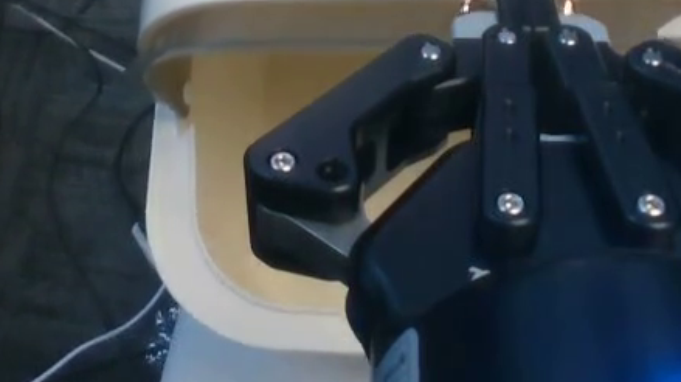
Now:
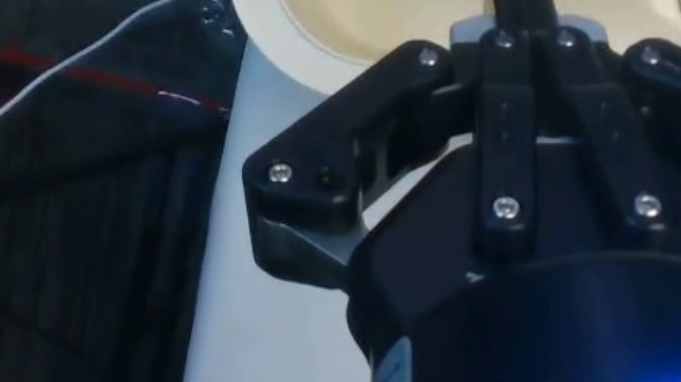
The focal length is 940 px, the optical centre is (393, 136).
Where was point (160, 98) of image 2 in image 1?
out of view
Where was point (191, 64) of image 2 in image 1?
out of view
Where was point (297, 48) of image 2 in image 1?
[218, 301]
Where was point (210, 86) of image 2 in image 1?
out of view
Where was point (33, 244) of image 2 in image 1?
out of view
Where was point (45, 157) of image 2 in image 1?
out of view
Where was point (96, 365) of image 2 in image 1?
out of view
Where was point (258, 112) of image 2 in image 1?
out of view
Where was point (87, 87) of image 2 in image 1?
out of view
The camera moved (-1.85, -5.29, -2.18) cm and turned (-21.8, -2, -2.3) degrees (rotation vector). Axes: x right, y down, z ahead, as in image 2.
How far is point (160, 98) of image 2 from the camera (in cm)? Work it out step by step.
In image 1: out of view, so can't triangulate
Depth by eye ≈ 145.5 cm
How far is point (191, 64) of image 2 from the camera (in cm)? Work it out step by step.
In image 1: out of view, so can't triangulate
Depth by eye ≈ 144.4 cm
